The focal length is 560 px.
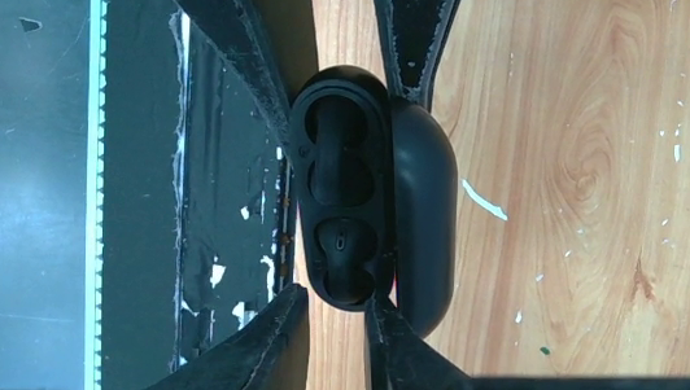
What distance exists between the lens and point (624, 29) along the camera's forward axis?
0.30 metres

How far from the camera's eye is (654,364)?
0.31m

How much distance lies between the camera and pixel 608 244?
1.012ft

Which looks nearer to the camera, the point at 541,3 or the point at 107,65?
the point at 541,3

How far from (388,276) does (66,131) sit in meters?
0.30

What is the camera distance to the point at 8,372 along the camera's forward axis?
1.263 ft

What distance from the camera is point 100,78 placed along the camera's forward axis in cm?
35.8

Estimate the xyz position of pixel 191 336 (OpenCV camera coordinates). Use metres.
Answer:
(-0.099, 0.092, 0.357)

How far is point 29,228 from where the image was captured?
1.229 ft

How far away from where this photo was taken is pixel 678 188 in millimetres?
300

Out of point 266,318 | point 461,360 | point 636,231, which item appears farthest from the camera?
point 461,360

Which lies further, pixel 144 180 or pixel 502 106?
pixel 144 180

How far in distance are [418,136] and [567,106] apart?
22.5 centimetres

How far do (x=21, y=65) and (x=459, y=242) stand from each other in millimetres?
301

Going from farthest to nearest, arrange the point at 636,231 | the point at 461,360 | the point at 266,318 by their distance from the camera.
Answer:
the point at 461,360 > the point at 636,231 > the point at 266,318

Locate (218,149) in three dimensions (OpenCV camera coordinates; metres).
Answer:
(-0.078, -0.028, 0.348)

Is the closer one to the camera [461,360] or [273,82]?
[273,82]

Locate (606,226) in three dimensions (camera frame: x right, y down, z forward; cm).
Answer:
(14.7, 1.8, 30.8)

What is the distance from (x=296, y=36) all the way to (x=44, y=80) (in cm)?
29.4

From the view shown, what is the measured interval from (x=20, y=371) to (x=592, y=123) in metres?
0.41

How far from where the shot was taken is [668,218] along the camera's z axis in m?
0.30

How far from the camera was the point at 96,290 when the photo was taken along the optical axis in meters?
0.37

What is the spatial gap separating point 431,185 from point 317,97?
0.107 ft
